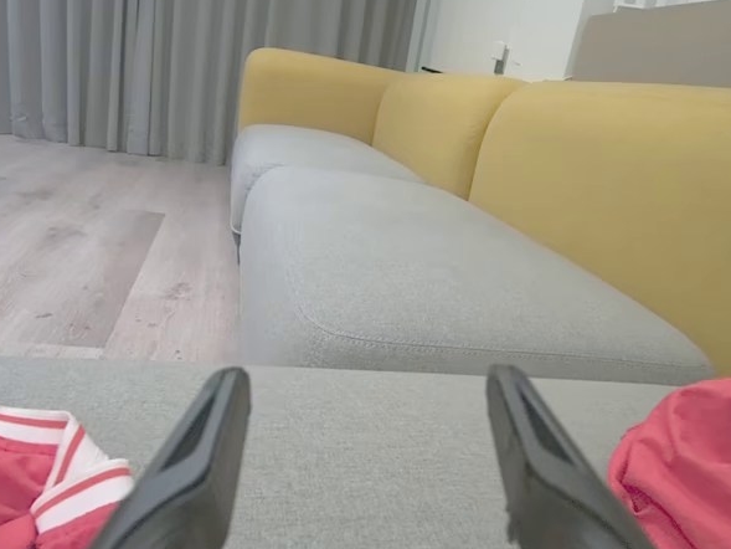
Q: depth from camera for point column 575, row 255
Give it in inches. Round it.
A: 46
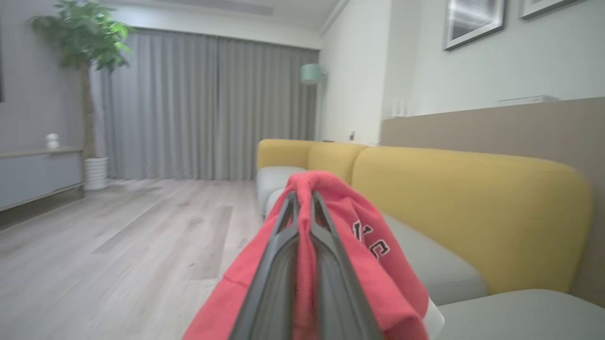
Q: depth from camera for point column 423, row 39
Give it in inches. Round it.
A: 69
